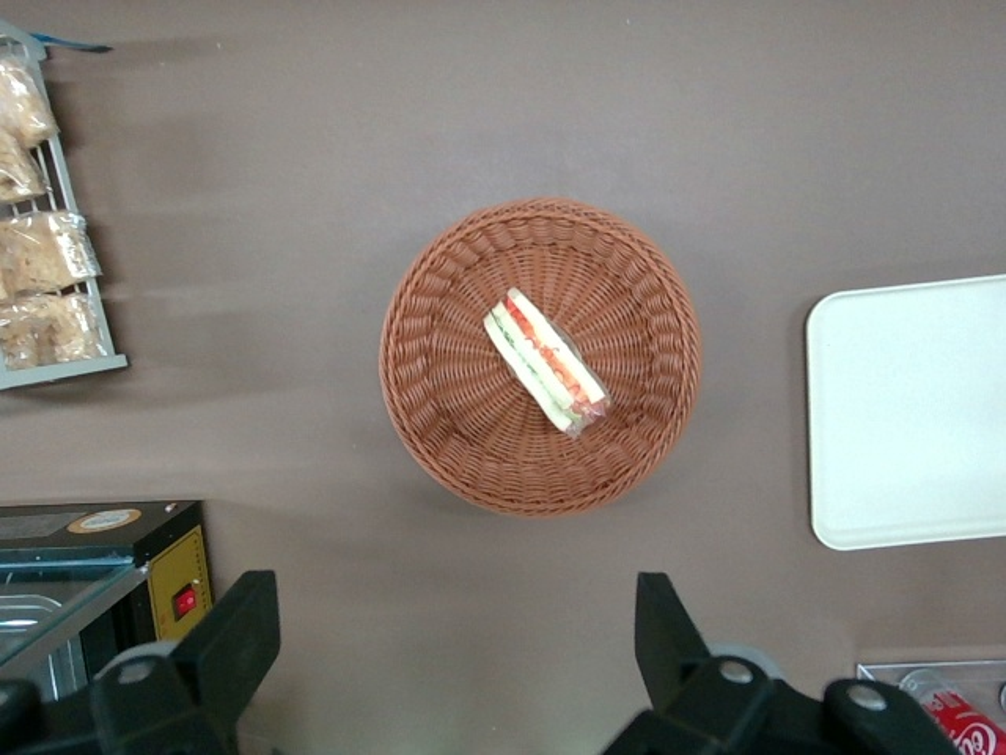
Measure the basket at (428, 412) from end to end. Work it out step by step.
Physical span ~ 29.1 cm
Endpoints: (381, 357), (700, 357)
Span in the image = 700 - 381 = 319 px
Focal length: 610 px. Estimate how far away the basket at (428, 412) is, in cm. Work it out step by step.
Distance from the camera = focal length * physical span / span in the image = 610 * 29.1 / 319 = 55.6 cm
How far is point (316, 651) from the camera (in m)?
0.670
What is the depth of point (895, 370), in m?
0.604
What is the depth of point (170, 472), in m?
0.642
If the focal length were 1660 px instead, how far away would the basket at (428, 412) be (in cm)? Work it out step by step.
Distance from the camera = focal length * physical span / span in the image = 1660 * 29.1 / 319 = 151.4 cm
